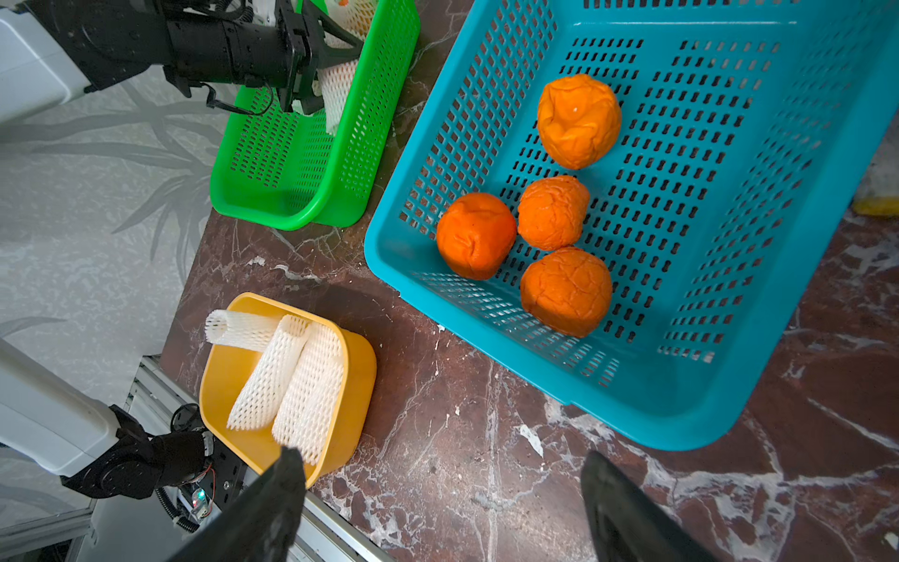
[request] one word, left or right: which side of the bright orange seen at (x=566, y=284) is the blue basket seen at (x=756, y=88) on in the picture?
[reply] right
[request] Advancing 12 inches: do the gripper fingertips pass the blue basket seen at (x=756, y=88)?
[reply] yes
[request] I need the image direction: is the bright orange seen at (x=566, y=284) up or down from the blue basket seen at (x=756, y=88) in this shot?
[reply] down
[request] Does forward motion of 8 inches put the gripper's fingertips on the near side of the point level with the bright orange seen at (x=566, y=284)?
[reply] no
